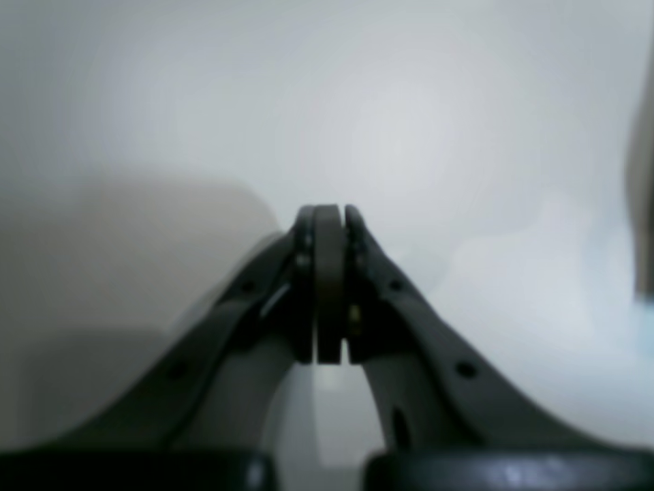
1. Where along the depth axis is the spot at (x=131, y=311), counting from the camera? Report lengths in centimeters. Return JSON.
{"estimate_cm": 12.5}
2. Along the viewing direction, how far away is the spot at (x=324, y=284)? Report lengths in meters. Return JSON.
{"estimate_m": 0.096}
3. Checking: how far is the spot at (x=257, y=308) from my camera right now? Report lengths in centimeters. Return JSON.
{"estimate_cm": 7.8}
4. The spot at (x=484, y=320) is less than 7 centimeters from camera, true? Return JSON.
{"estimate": false}
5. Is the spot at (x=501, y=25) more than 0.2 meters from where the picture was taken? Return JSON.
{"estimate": false}
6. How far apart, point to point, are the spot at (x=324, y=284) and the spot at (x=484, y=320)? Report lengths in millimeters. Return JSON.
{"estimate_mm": 74}
